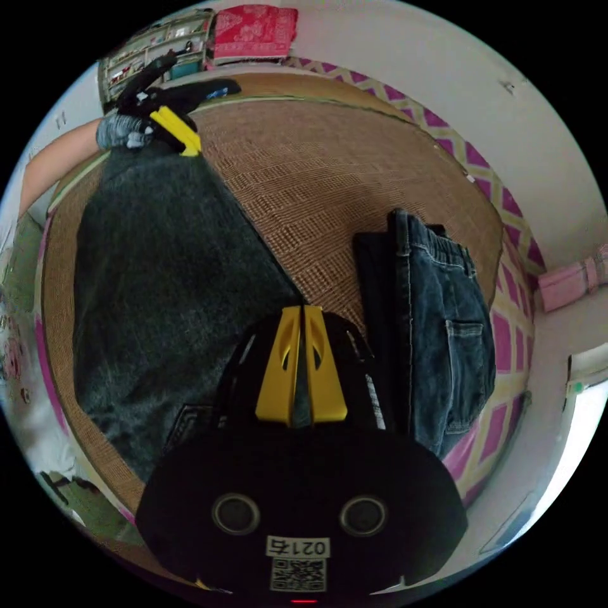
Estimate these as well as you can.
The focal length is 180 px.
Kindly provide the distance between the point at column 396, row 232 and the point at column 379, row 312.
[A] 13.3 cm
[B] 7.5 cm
A
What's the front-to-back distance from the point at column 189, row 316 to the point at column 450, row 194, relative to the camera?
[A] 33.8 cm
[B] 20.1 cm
A
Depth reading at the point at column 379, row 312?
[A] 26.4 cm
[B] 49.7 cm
A
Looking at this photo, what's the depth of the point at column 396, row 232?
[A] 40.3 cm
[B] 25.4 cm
B
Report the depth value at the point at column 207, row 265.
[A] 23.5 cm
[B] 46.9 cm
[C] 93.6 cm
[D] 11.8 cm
A
